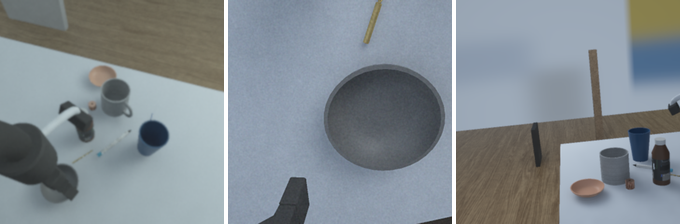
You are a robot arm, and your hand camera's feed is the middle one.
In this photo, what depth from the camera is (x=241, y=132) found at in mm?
247

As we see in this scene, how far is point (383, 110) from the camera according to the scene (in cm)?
21.4

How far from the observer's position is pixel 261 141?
24.9 centimetres

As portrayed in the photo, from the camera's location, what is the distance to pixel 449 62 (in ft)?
0.628

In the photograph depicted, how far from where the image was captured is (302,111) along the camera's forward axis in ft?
0.750

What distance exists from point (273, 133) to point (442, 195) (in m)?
0.182

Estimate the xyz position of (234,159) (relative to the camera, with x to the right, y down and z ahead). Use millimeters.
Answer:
(-103, 47, 264)

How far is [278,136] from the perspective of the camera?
0.801ft

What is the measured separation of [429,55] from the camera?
0.191 metres

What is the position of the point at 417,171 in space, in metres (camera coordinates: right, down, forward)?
(0.078, 0.059, 0.244)

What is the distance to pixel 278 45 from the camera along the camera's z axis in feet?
0.669

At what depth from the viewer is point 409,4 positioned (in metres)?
0.177

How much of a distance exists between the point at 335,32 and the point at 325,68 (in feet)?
0.097

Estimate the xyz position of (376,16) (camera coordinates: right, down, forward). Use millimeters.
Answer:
(26, -68, 180)
